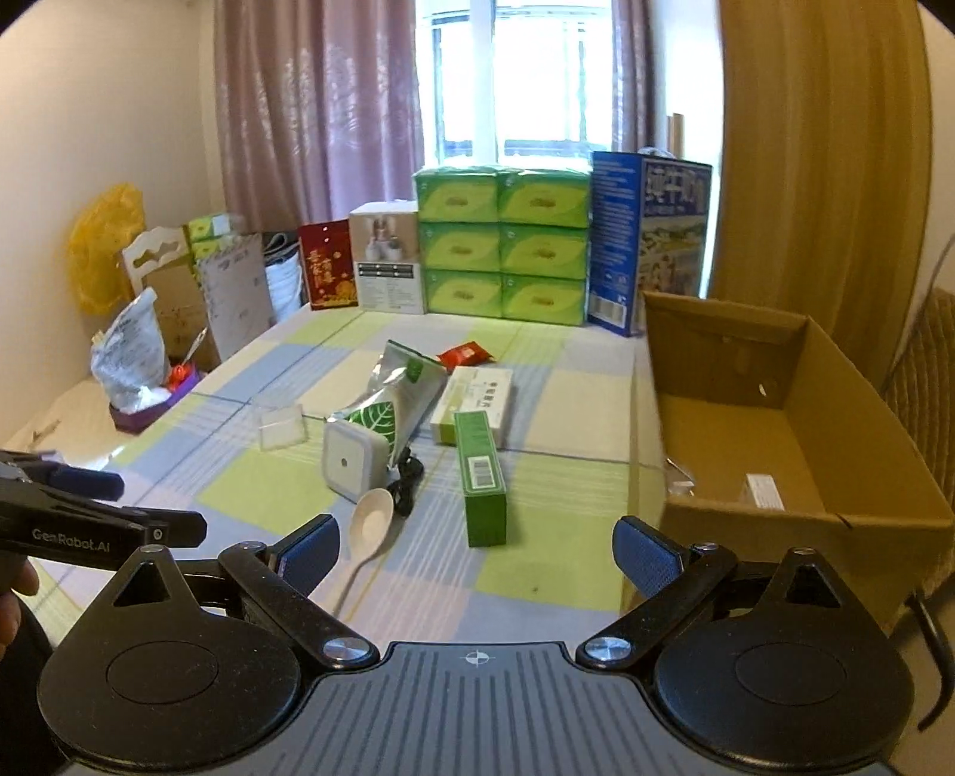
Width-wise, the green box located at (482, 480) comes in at 31mm.
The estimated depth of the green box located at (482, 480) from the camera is 328mm.
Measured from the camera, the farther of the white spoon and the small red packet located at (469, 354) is the small red packet.
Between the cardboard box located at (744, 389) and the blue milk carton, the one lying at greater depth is the blue milk carton.
